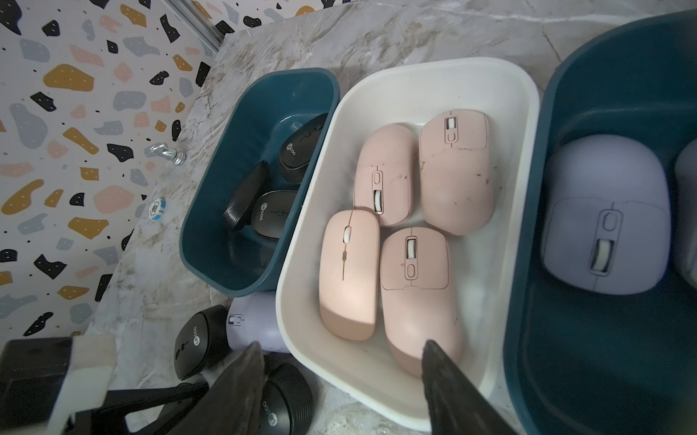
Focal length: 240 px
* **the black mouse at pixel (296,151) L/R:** left
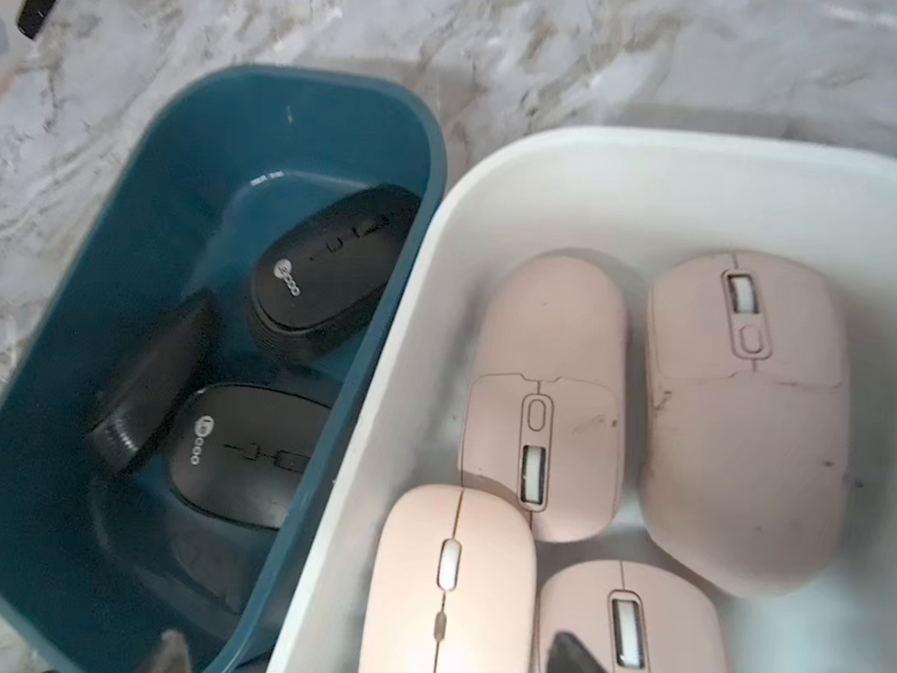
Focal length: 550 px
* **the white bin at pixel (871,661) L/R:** right
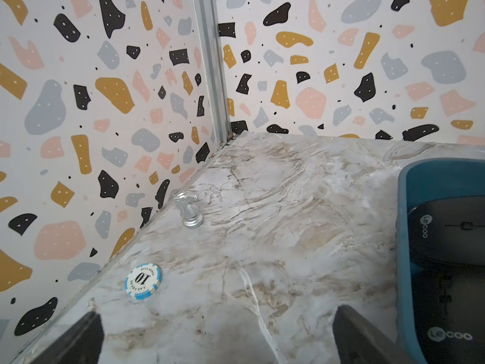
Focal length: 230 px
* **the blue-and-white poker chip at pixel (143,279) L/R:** left
